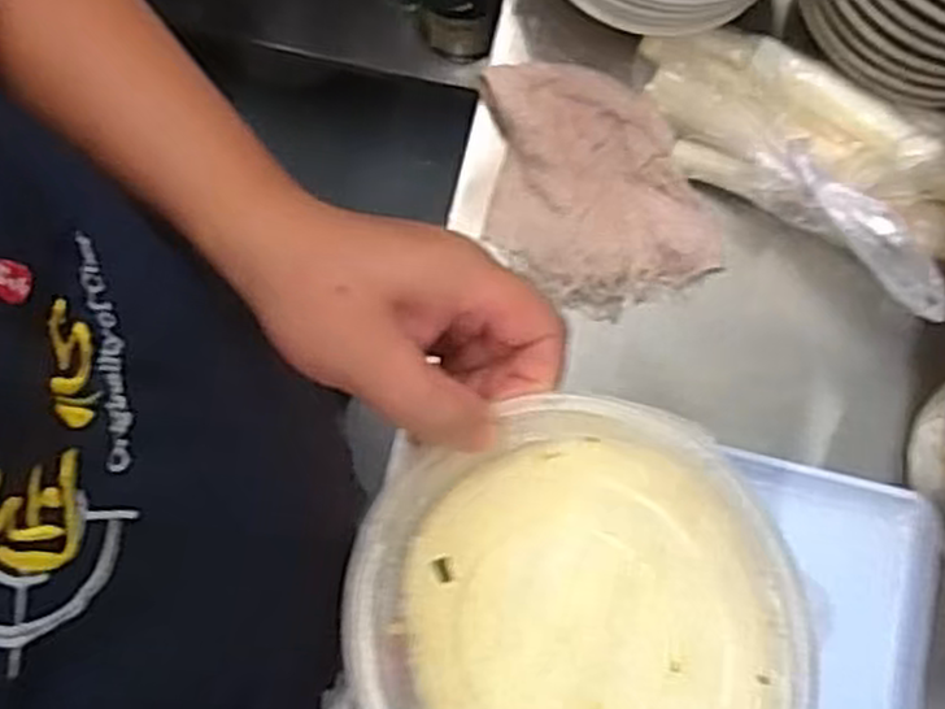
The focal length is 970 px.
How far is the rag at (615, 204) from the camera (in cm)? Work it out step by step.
Edges: (589, 69), (589, 316)
True size: about 18.5 cm
Apparent size = 316 - 69 = 247 px
Distance from the camera = focal length * true size / apparent size = 970 * 18.5 / 247 = 72.7 cm
